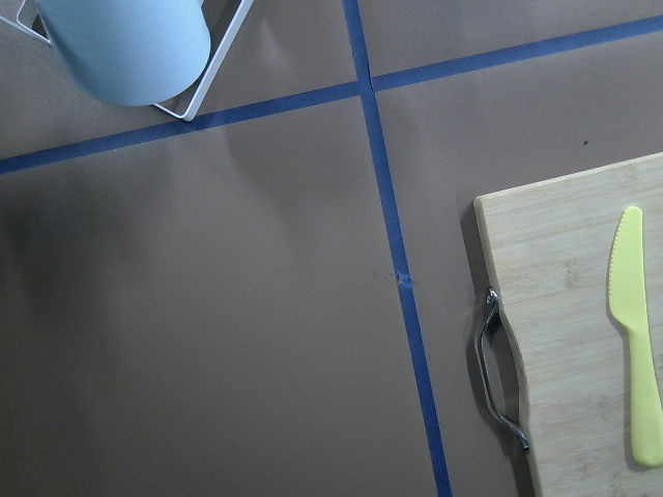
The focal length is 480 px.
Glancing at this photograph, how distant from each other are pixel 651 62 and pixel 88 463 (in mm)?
482

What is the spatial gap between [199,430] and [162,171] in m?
0.187

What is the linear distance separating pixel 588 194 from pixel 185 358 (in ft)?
0.969

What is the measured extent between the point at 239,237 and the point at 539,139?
214mm

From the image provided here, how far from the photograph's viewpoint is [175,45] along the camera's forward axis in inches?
8.77

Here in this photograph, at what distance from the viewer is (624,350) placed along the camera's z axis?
0.318m

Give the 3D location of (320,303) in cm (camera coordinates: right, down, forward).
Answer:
(-0.8, 3.7, 33.9)

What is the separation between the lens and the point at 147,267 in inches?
13.44

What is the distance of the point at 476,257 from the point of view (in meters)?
0.331

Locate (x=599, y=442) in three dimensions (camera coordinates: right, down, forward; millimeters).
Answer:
(180, 129, 324)

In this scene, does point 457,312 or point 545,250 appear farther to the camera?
point 457,312

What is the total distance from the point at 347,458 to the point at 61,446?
0.211 meters

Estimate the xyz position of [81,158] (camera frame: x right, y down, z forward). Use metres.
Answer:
(-0.176, -0.065, 0.338)

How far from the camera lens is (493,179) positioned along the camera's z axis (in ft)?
1.071

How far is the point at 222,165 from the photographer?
13.15 inches

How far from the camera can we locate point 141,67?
221mm

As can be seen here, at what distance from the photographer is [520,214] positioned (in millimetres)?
314

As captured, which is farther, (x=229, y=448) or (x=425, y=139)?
(x=229, y=448)

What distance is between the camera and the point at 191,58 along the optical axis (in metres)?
0.235

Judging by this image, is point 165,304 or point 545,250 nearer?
point 545,250

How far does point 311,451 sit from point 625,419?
21.5 cm
